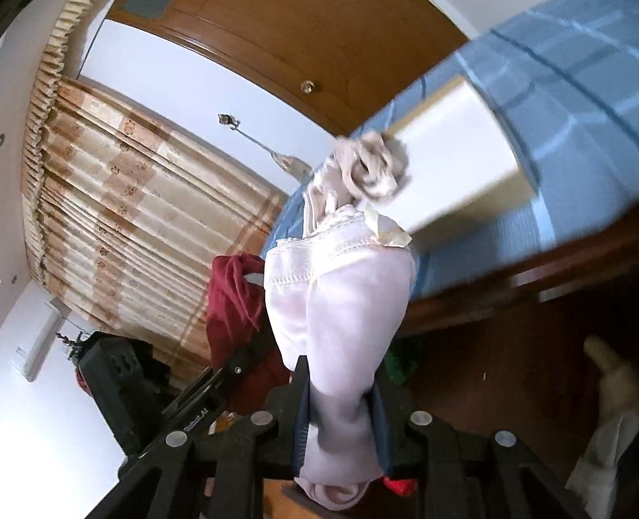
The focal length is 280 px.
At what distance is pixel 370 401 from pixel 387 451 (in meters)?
0.031

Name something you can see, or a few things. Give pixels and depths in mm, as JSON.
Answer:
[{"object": "white tray", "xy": [463, 158], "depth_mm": 246}]

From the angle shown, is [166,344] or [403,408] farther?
[166,344]

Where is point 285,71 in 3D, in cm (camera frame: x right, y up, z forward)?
(-17.9, 92.9, 116.7)

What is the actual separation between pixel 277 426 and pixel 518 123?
30.2 cm

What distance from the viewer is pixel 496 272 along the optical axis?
156 millimetres

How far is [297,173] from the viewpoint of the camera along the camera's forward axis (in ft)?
4.896

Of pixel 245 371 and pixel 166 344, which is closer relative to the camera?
pixel 245 371

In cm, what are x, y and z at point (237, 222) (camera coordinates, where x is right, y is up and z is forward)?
(-46.9, 22.0, 158.0)

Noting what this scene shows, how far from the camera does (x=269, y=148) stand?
4.689 ft

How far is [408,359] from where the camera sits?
35.2cm

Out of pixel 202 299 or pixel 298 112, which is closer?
pixel 298 112

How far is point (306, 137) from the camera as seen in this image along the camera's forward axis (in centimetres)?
138.9

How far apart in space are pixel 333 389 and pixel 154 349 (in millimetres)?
2932

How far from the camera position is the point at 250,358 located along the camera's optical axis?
0.648 feet

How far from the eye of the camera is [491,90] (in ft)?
0.871

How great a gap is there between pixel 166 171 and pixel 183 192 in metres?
0.167

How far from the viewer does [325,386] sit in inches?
3.63
